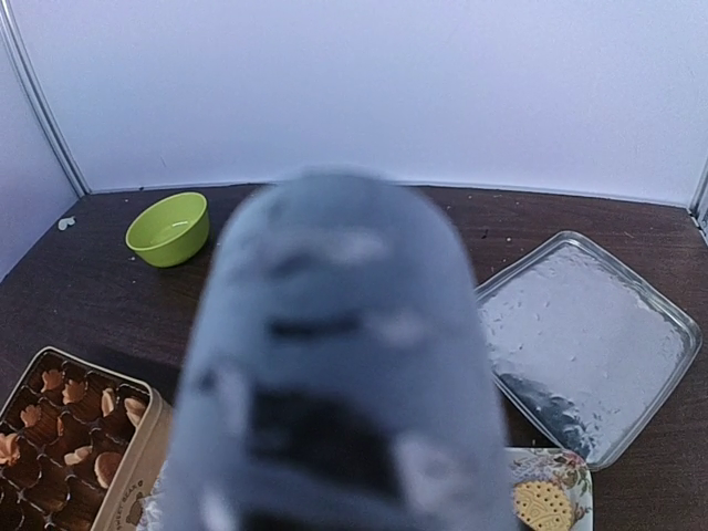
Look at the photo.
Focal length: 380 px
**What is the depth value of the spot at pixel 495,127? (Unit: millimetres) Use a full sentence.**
From where the picture was taken, the spot at pixel 495,127 is about 424 millimetres away.

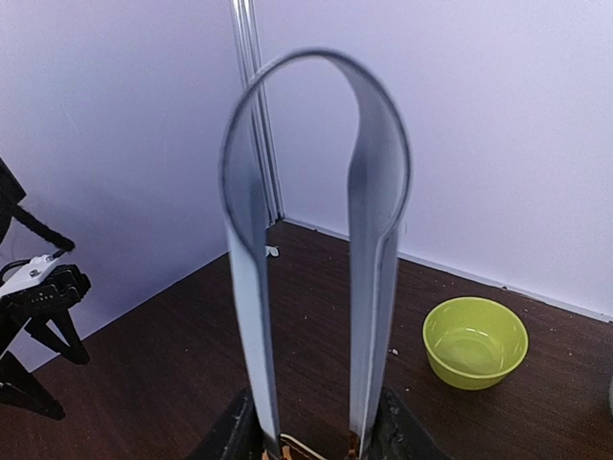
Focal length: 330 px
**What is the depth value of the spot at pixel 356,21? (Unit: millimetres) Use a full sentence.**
From where the picture was taken, the spot at pixel 356,21 is about 416 millimetres away.

